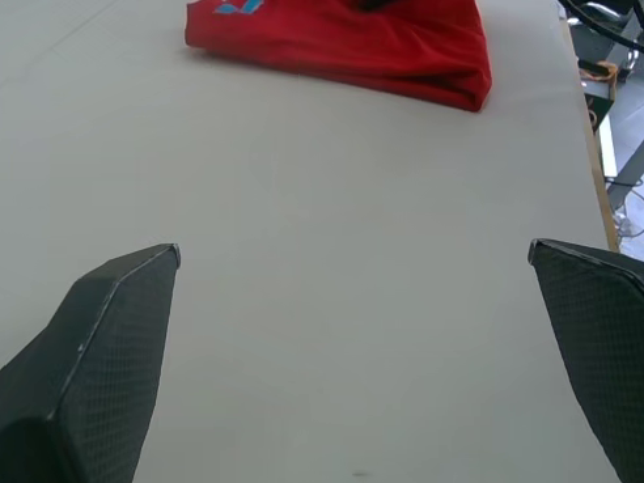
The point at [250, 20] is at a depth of 36.3 cm.
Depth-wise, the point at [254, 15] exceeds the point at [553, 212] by 8.9 cm.
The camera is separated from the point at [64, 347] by 6.1 cm.
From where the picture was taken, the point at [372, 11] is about 39.8 cm away.
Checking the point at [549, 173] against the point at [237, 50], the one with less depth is the point at [549, 173].
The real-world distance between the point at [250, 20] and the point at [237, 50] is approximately 3.0 cm.
